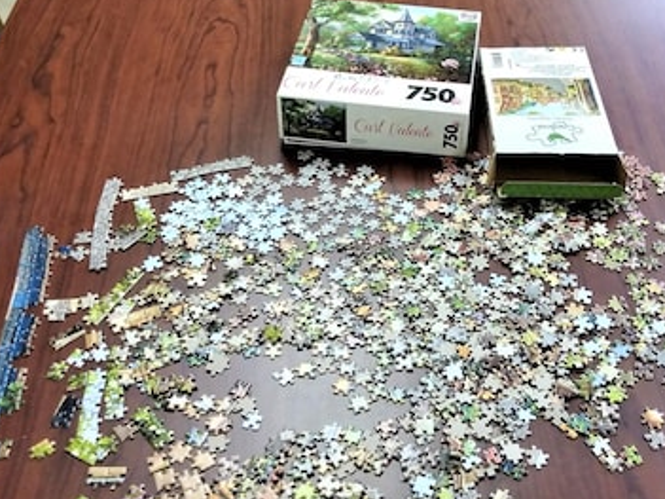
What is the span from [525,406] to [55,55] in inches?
35.9

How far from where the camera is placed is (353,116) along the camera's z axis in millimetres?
1168

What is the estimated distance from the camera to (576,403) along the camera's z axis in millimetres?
931

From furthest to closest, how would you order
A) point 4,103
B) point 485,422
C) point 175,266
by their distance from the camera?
1. point 4,103
2. point 175,266
3. point 485,422

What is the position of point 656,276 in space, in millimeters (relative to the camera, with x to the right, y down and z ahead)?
(392, 32, 1039)

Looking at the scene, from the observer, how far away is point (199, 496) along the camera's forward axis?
0.89 meters

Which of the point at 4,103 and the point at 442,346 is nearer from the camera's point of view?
the point at 442,346

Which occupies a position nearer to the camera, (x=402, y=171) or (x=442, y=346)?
(x=442, y=346)

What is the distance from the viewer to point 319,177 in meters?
1.18

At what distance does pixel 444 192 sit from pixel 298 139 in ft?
0.71

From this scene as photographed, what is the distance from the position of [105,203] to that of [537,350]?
579 mm

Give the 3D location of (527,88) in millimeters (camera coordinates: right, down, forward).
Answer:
(275, -227, 1214)

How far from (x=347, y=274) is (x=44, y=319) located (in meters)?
0.35

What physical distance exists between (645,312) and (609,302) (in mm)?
42

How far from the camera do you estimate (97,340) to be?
1.01 m

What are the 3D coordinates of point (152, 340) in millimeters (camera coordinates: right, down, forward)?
(-202, 102, 1015)

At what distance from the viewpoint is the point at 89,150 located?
4.05ft

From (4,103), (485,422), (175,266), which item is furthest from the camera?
(4,103)

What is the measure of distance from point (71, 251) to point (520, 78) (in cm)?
65

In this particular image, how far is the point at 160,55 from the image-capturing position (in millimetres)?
1383

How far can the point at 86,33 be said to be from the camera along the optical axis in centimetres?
143

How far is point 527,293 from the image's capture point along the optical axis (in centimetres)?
103
